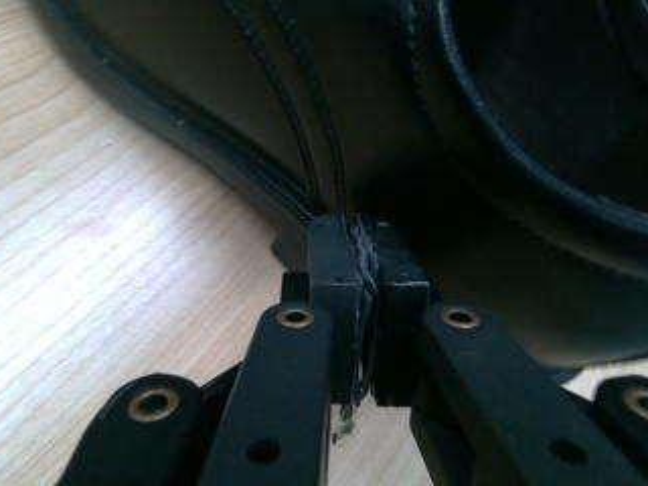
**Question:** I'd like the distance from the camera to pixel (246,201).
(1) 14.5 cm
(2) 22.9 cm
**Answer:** 1

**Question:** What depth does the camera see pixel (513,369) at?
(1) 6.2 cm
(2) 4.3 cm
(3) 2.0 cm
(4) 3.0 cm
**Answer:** 1

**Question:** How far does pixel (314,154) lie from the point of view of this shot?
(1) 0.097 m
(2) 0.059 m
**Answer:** 1

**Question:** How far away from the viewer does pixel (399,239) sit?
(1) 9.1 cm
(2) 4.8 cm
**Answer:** 1

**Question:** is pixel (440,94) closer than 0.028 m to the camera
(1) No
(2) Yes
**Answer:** 1

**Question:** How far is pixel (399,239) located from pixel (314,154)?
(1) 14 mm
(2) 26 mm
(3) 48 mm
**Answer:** 2

